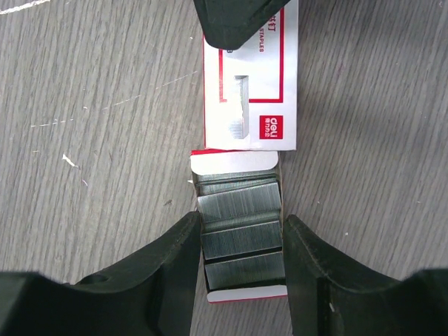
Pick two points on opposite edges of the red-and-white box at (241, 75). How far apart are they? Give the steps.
Actual span: about 3.8 cm
Edges: (204, 75), (296, 75)
Span in the image = 296 - 204 = 92 px
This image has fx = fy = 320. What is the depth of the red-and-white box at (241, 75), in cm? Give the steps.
Distance from the camera = focal length * actual span / span in the image = 320 * 3.8 / 92 = 13.2 cm
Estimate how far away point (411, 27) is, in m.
0.143
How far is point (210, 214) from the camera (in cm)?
14.2
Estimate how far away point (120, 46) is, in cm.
14.1
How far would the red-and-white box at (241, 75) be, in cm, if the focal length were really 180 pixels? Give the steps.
Distance from the camera = focal length * actual span / span in the image = 180 * 3.8 / 92 = 7.4 cm
